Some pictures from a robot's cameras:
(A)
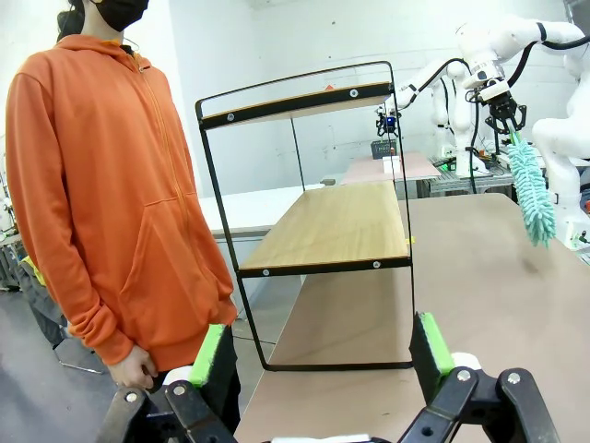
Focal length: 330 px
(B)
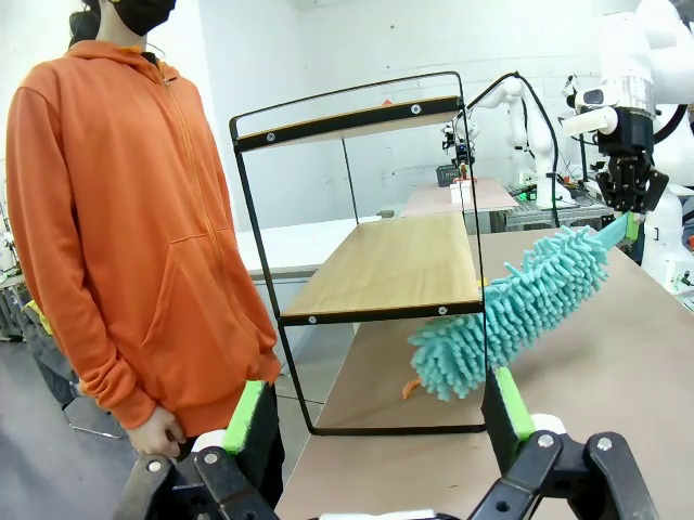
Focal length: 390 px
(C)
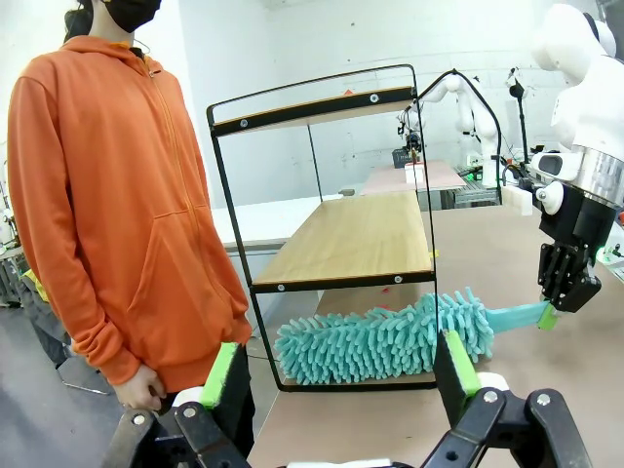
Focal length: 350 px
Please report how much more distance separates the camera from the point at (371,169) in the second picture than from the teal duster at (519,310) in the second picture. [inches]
124.1

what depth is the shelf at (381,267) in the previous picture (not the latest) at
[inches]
18.8

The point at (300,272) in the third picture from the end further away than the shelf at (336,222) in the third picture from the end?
No.

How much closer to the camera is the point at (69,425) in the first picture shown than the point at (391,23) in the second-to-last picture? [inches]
68.1

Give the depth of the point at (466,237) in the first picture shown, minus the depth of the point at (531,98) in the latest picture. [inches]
-86.3

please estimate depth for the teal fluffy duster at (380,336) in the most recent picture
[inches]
16.1

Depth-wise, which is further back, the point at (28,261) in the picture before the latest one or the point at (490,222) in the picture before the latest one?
point at (490,222) in the picture before the latest one

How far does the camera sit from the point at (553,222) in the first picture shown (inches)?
19.7

